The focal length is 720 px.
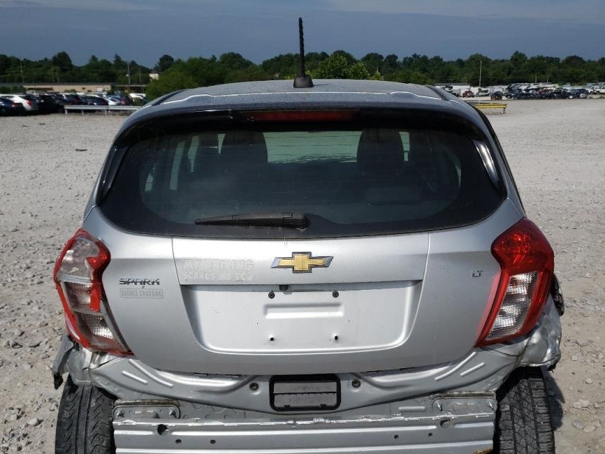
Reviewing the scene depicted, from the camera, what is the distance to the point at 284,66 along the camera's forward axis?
205 feet

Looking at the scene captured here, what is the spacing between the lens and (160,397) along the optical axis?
2.71m

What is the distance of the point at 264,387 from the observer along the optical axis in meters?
2.67

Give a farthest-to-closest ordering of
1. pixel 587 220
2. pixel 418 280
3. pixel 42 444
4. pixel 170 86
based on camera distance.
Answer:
pixel 170 86 > pixel 587 220 > pixel 42 444 > pixel 418 280

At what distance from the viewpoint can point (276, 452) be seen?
2687 millimetres

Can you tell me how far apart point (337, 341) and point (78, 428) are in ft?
3.83

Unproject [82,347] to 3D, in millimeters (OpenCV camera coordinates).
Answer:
(-844, 464, 2789)

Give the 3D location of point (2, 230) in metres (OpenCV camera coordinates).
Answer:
(-3.94, 0.04, 9.60)

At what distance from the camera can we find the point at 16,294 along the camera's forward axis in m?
6.60

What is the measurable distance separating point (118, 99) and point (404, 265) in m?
61.4

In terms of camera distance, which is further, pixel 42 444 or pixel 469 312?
pixel 42 444

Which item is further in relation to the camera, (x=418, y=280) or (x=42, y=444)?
(x=42, y=444)

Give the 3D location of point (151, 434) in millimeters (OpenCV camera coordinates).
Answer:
(-562, 776, 2694)

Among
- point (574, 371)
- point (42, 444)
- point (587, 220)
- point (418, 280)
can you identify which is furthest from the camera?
point (587, 220)

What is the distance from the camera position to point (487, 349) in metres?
2.69

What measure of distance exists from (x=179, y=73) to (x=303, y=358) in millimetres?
65072

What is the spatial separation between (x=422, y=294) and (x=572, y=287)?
451cm

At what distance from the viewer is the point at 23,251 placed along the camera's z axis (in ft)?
27.2

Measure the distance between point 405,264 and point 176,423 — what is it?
104 centimetres

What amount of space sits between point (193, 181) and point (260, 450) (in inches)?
40.9

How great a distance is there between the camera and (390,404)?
2.70m

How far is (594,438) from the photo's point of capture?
12.8 ft

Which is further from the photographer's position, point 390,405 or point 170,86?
point 170,86
